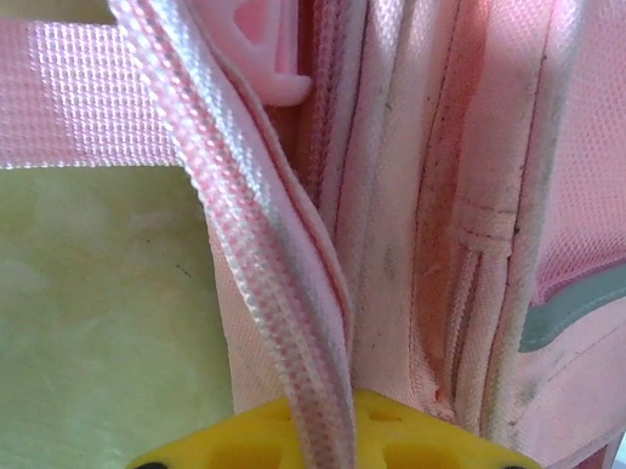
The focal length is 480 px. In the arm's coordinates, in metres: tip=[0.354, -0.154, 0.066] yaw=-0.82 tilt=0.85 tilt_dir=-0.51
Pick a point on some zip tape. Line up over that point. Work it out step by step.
Zip tape: pixel (290, 262)
Where the gripper would land: (194, 311)
Error right in the picture ≈ -0.022 m, after correcting for the viewing angle (in raw pixels, the point is right of the landing spot)
Error up in the picture ≈ 0.034 m
Picture right, in the arm's axes = (cos(yaw), sin(yaw)) = (cos(-0.82), sin(-0.82)) = (0.682, -0.731)
Picture up, in the arm's axes = (-sin(yaw), cos(yaw)) = (0.731, 0.682)
Move = error right * picture right + error up * picture up = -0.022 * (0.682, -0.731) + 0.034 * (0.731, 0.682) = (0.010, 0.039) m
Target = tip + move = (0.354, -0.154) + (0.010, 0.039) = (0.364, -0.115) m
Distance to move = sqrt(0.010^2 + 0.039^2) = 0.040 m
Lined up before the move (within 0.02 m)? 0.040 >= 0.02, so no
